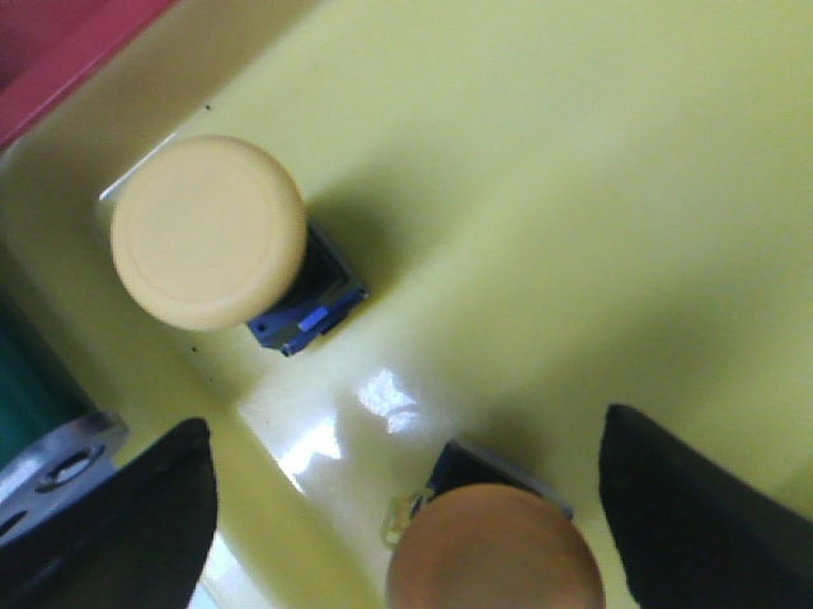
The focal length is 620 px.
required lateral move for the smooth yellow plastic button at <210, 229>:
left
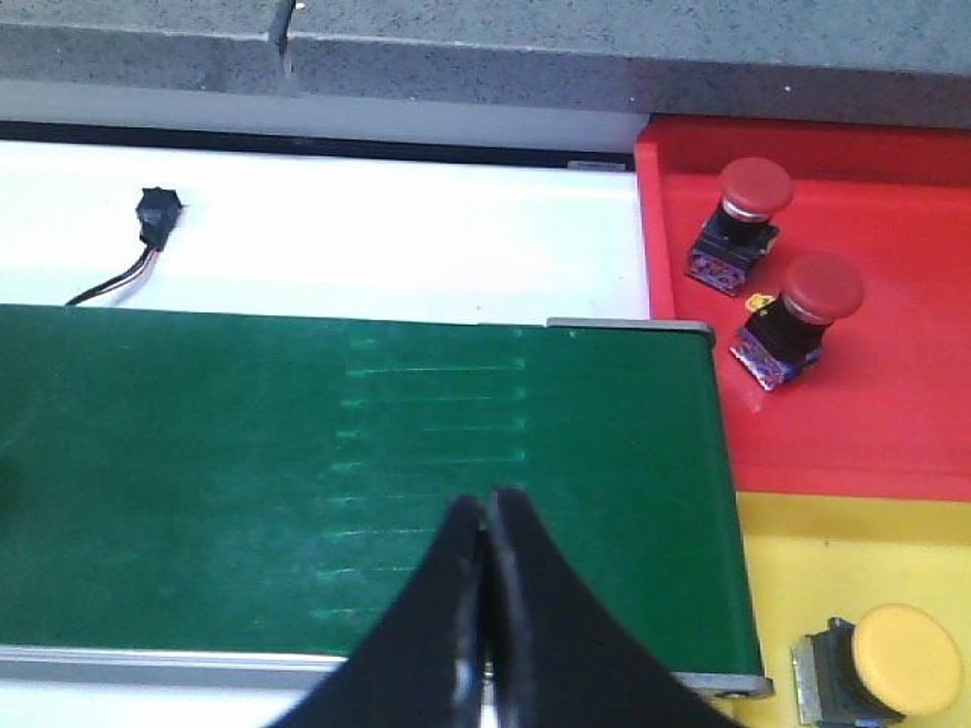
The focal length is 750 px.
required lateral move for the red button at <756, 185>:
right
